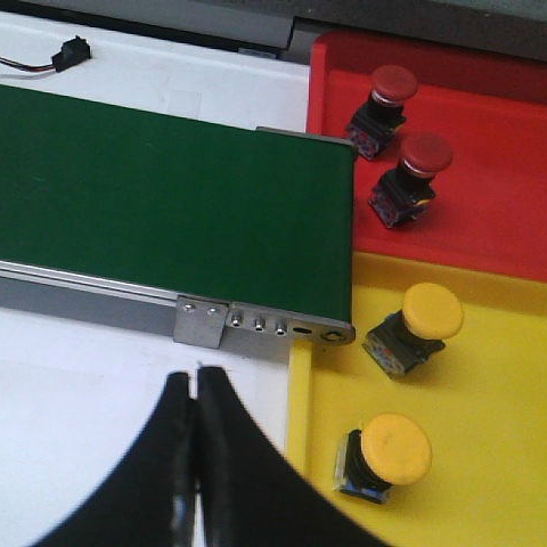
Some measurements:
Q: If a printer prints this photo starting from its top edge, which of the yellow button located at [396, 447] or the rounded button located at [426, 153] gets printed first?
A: The rounded button
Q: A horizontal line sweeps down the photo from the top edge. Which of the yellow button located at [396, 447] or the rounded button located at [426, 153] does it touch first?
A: The rounded button
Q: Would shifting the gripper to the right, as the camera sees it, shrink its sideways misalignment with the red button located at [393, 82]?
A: Yes
